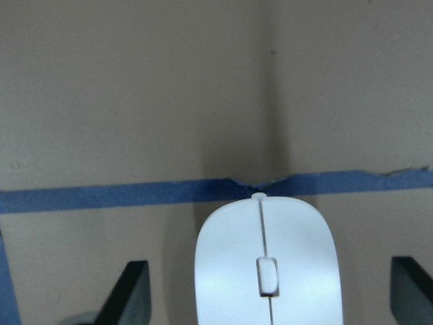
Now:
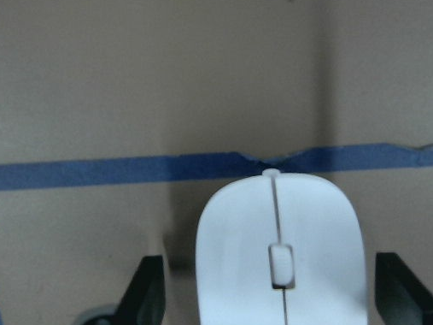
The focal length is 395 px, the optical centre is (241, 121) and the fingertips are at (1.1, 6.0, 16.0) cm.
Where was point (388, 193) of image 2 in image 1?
[360, 213]
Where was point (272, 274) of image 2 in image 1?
[260, 284]
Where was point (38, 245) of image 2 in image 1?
[57, 259]
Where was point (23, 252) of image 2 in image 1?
[44, 266]
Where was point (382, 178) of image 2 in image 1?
[355, 200]
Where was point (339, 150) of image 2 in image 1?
[317, 176]
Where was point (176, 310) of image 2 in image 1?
[178, 318]
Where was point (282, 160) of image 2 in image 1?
[268, 185]
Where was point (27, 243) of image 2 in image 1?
[48, 258]
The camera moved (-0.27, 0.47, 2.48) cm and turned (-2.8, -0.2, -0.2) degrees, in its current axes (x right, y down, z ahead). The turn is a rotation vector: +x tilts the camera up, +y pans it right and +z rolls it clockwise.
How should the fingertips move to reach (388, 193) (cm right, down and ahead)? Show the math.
In image 1: (360, 213)
Lens distortion: small
With the camera's turn undone = (360, 213) rotated by (2.8, 0.2, 0.2) degrees = (360, 193)
Disparity in x = 360 - 388 = -28 px
Pixels from centre = 360 - 241 = 119 px
Depth = (focal length * move right - pixels from centre * move ahead) / disparity = (395 * (-0.27) - 119 * 2.48) / (-28) = (-106.65 - 295.12) / (-28) = -401.77 / (-28) = 14.3 cm
Right of the camera = (x - centre x) * depth / focal length = (388 - 241) * 14.3 / 395 = 5.3 cm
Down from the camera = (y - centre y) * depth / focal length = (193 - 121) * 14.3 / 395 = 2.6 cm
From the fingertips = (right, down, depth) - fingertips = (5.3, 2.6, 14.3) - (1.1, 6.0, 16.0) = (4.2, -3.4, -1.7) cm
If I closed now, would that point be between the fingertips? no
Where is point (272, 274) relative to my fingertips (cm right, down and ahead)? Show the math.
In image 1: (260, 284)
Lens distortion: small
With the camera's turn undone = (260, 284) rotated by (2.8, 0.2, 0.2) degrees = (260, 262)
Disparity in x = 260 - 272 = -12 px
Pixels from centre = 260 - 241 = 19 px
Depth = (focal length * move right - pixels from centre * move ahead) / disparity = (395 * (-0.27) - 19 * 2.48) / (-12) = (-106.65 - 47.12) / (-12) = -153.77 / (-12) = 12.8 cm
Right of the camera = (x - centre x) * depth / focal length = (272 - 241) * 12.8 / 395 = 1.0 cm
Down from the camera = (y - centre y) * depth / focal length = (274 - 121) * 12.8 / 395 = 5.0 cm
From the fingertips = (right, down, depth) - fingertips = (1.0, 5.0, 12.8) - (1.1, 6.0, 16.0) = (-0.1, -1.0, -3.2) cm
If I closed now, would that point be between the fingertips? maybe
